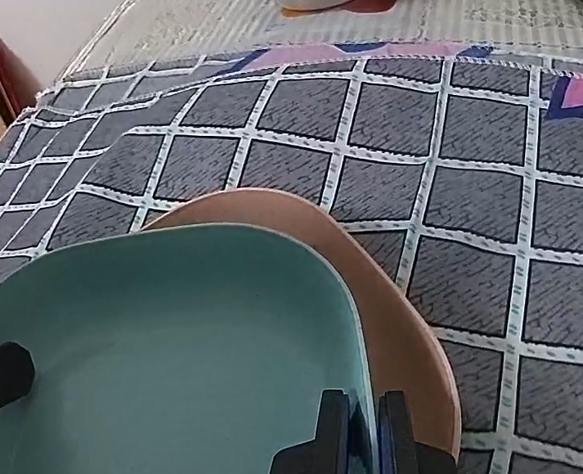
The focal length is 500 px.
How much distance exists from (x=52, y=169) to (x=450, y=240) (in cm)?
23.8

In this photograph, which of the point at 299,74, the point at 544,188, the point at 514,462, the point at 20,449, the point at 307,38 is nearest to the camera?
the point at 514,462

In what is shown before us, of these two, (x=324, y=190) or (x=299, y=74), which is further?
(x=299, y=74)

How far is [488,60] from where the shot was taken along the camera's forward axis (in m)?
0.225

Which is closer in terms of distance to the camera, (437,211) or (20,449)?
(20,449)

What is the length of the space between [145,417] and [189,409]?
16mm

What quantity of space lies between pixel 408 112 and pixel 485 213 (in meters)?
0.065

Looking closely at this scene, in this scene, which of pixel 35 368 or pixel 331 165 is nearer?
pixel 35 368

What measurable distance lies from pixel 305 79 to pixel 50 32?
19.62 inches

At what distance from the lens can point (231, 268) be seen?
15.7 centimetres

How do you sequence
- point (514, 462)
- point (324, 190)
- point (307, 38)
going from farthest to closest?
1. point (307, 38)
2. point (324, 190)
3. point (514, 462)

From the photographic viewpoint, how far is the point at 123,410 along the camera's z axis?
154 millimetres

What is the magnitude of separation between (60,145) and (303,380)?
25.0cm

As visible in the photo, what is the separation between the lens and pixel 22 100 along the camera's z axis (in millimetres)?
670

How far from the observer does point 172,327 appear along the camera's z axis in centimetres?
16.4

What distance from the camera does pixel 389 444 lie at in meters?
0.088

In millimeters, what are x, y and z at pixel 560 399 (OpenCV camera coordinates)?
(84, 51, 137)

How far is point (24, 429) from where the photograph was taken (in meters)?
0.152

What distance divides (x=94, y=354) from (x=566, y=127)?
214 millimetres

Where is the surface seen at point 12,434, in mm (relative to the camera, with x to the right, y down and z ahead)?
(-101, 66, 148)

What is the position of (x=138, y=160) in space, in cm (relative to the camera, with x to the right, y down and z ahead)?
(-7.8, -3.9, 24.7)

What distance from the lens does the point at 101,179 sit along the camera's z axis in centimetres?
24.0

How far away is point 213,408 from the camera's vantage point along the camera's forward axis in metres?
0.146
